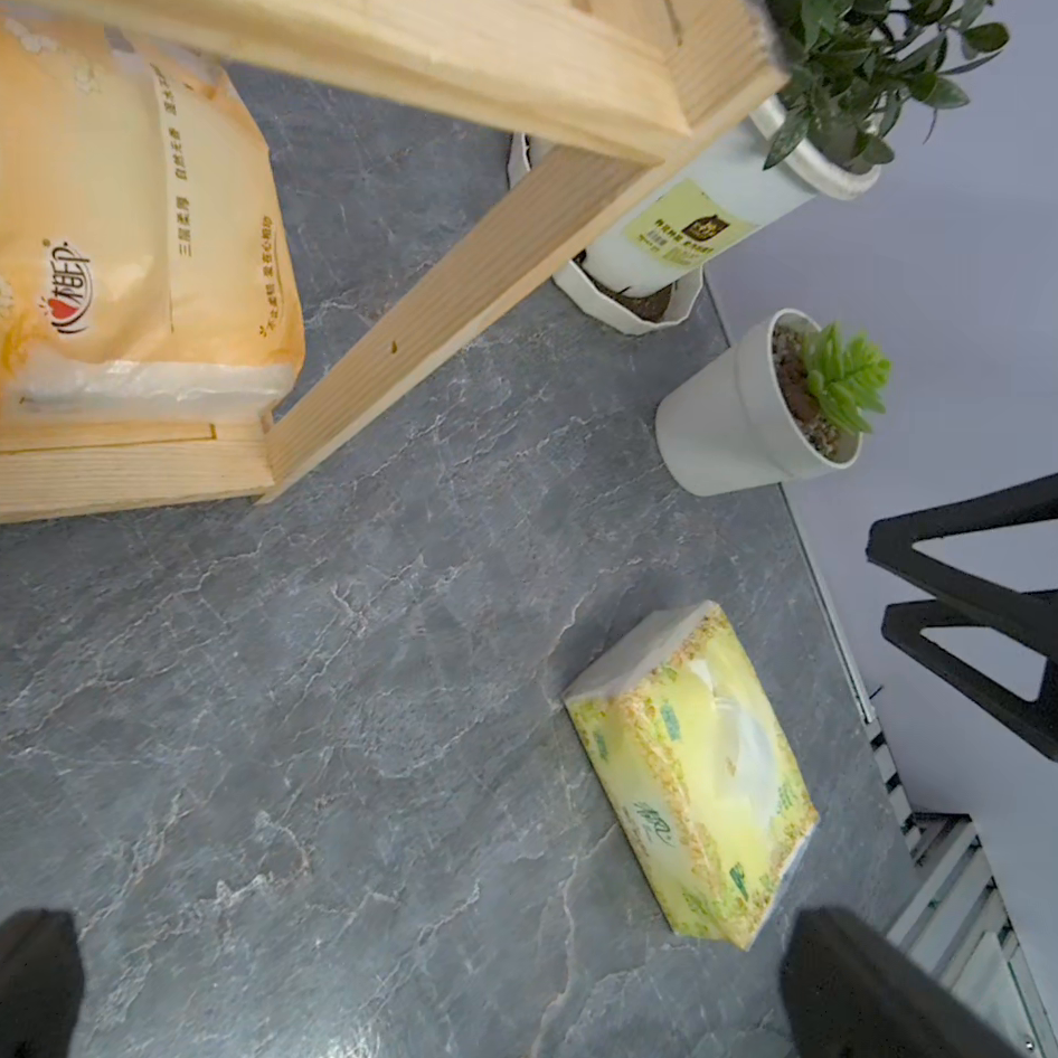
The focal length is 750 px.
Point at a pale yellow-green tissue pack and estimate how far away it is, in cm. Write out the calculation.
Location: (672, 715)
Edges: (617, 819), (787, 741)
Size in pixels = √((787 − 617)² + (819 − 741)²) = 187 px
Real size ≈ 9.3 cm
Distance from the camera = focal length × real size ÷ size in pixels = 750 × 9.3 ÷ 187 = 37.3 cm
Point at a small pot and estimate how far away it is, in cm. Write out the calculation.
Location: (733, 440)
Edges: (723, 352), (776, 482)
Size in pixels = √((776 − 723)² + (482 − 352)²) = 140 px
Real size ≈ 7.6 cm
Distance from the camera = focal length × real size ÷ size in pixels = 750 × 7.6 ÷ 140 = 40.7 cm
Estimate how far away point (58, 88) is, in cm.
22.3
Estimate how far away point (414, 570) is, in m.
0.342
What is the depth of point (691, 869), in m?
0.342
